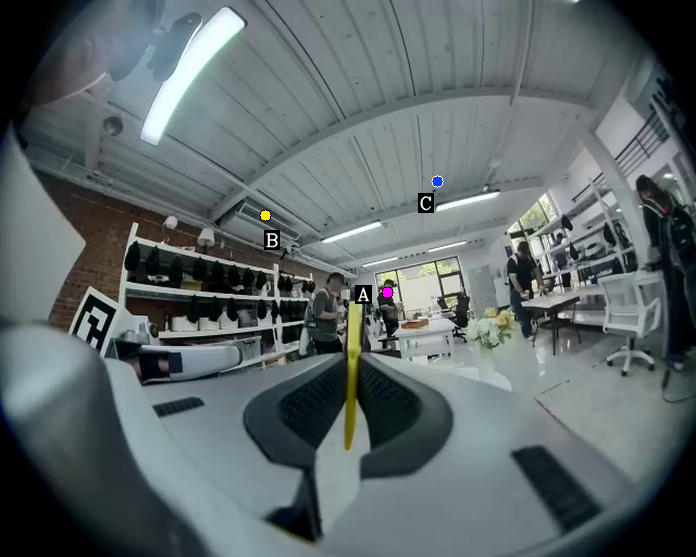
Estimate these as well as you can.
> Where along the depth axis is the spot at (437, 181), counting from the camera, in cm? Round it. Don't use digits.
two hundred twenty-nine centimetres
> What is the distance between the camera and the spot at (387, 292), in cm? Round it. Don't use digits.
three hundred sixteen centimetres
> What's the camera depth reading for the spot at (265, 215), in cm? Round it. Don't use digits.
two hundred thirty-two centimetres
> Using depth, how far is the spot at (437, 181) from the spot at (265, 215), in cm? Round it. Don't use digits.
two hundred eighty-three centimetres
